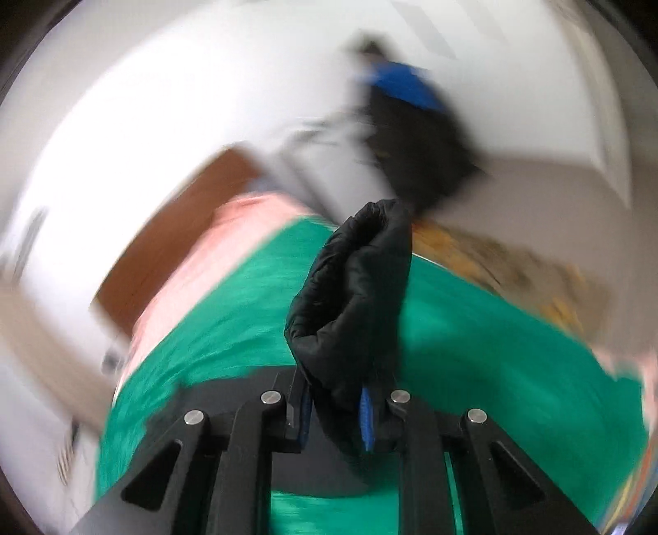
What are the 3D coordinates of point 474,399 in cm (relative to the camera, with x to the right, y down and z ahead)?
(14.8, 11.9, 20.9)

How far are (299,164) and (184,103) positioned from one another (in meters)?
1.098

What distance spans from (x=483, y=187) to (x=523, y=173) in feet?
0.932

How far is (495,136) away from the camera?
116.2cm

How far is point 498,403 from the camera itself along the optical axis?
191 millimetres

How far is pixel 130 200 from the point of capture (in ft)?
4.703

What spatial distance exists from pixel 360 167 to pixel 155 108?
1.677m

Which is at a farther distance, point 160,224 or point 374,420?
point 160,224

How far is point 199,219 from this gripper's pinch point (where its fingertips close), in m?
1.891

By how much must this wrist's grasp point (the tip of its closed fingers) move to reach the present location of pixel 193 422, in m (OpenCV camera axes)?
(-0.044, 0.008, -0.066)

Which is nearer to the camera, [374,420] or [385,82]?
[374,420]

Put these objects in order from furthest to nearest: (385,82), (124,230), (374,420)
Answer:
(124,230) → (385,82) → (374,420)

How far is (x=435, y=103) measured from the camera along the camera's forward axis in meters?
1.113

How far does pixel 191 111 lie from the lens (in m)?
1.386

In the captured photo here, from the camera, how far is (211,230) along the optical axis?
5.522ft

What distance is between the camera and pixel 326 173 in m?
1.580

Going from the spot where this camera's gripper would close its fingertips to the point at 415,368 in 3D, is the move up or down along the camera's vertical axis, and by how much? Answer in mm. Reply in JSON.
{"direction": "down", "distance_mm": 62}

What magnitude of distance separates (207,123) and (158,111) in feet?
1.439

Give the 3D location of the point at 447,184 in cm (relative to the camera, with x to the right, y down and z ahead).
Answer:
(70.6, -58.4, 132.1)

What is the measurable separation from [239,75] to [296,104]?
53.7 cm

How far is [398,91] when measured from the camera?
1078 millimetres

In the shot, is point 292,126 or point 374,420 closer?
point 374,420

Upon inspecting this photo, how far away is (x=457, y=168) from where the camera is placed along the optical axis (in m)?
1.284

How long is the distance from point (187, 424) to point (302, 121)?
7.012 feet

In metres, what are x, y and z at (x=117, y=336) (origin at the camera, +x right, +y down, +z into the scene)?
(-1.865, 0.478, 1.627)

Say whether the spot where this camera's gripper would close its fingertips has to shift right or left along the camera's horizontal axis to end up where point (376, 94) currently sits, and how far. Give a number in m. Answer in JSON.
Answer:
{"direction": "right", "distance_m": 0.261}

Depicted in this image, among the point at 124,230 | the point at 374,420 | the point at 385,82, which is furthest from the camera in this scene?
the point at 124,230
